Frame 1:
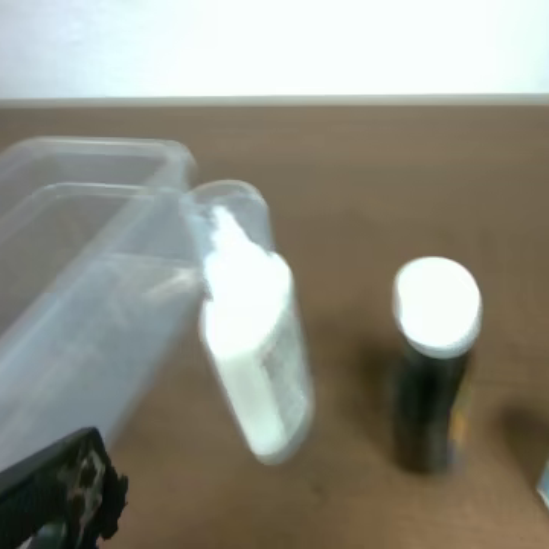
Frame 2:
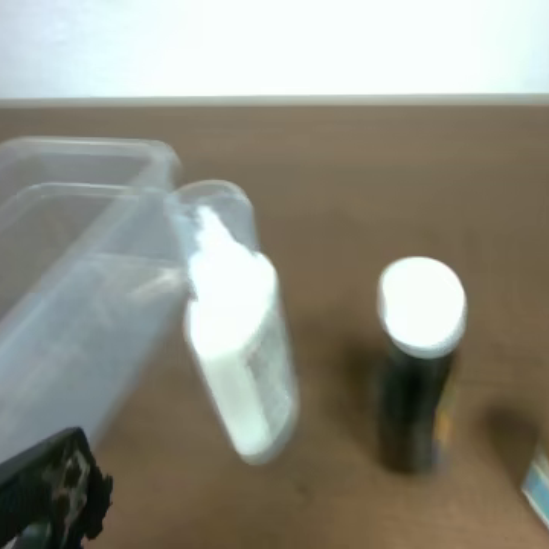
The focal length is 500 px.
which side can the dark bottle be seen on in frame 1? Right.
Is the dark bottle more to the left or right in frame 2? Right.
